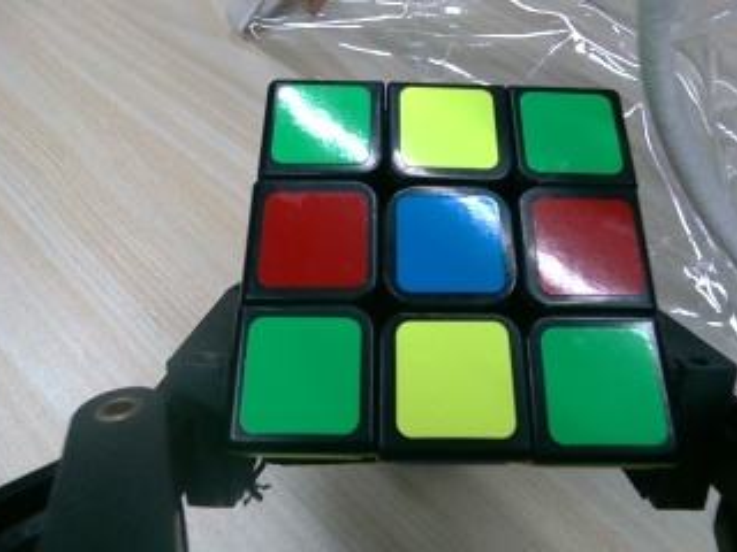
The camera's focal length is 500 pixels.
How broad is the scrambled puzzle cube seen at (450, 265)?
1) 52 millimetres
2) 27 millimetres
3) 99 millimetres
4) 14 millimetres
1
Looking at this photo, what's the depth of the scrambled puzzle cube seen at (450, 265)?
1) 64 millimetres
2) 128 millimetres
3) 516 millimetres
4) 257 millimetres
1
